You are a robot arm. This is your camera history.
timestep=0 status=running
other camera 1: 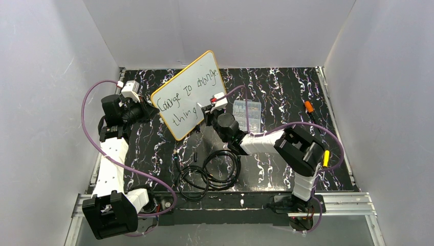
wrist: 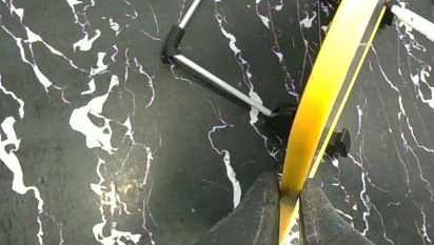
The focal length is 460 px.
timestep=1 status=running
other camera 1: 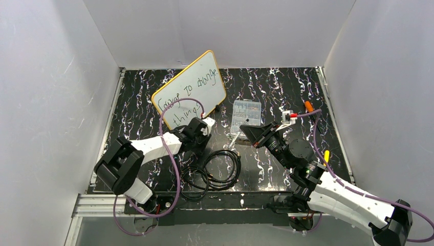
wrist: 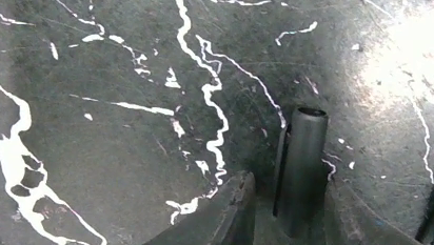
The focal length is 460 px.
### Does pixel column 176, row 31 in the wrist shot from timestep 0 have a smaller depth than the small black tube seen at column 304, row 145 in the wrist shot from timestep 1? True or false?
false

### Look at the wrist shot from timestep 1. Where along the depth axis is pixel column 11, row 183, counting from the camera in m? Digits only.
0.163

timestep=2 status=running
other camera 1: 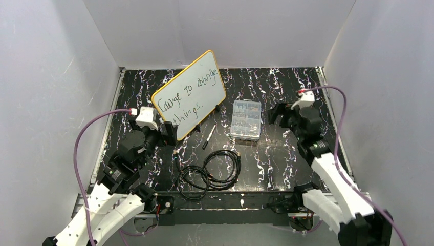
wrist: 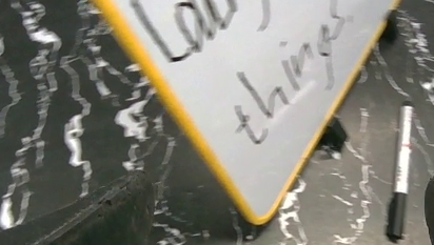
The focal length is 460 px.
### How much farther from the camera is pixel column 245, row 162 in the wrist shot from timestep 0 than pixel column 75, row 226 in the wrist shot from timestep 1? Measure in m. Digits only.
0.198

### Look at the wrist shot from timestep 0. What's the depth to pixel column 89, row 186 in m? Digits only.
0.331

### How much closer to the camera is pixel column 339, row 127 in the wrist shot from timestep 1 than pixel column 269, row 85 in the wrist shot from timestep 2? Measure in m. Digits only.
0.178

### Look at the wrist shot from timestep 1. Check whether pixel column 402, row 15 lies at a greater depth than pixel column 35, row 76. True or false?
false

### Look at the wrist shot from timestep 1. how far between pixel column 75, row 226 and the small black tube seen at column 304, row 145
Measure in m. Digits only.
0.085

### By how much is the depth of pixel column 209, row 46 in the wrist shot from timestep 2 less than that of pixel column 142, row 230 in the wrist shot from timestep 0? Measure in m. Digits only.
0.074

